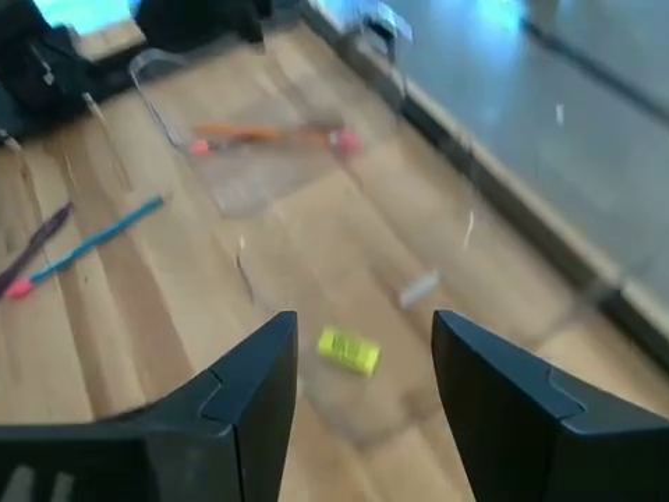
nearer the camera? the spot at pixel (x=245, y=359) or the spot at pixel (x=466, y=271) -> The spot at pixel (x=245, y=359), by the look of it.
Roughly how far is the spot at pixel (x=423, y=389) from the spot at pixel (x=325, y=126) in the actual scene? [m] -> Approximately 0.317 metres.
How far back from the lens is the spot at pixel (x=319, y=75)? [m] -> I'd say 0.575 metres.
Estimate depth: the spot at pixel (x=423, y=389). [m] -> The depth is 0.359 metres.
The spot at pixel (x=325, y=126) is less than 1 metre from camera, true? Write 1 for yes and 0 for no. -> 1
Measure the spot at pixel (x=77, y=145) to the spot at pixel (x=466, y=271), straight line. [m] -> Estimated: 0.479 metres.
